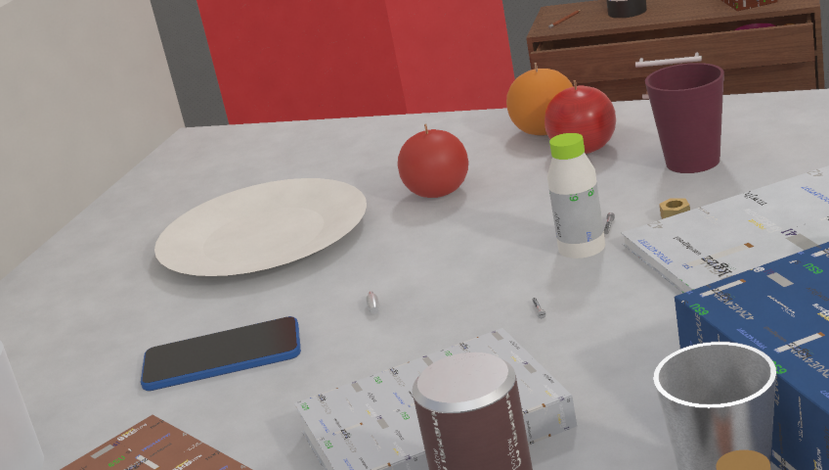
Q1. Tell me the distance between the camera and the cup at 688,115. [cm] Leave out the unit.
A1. 128.8

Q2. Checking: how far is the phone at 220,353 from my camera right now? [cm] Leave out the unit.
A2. 114.8

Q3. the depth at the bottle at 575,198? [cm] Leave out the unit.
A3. 117.6

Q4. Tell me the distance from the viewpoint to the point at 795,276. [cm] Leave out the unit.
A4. 94.3

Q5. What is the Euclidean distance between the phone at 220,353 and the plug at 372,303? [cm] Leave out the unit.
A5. 14.2

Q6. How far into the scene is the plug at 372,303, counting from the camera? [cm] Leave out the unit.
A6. 117.5

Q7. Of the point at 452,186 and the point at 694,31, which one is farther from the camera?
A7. point at 694,31

